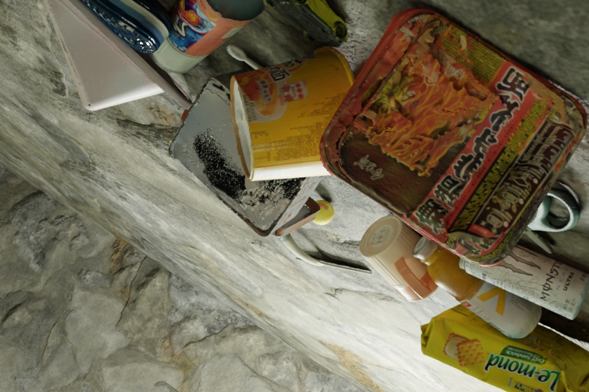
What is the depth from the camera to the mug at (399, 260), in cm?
96.2
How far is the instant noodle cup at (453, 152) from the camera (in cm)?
57.8
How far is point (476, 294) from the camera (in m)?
0.885
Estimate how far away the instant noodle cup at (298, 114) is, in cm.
68.3
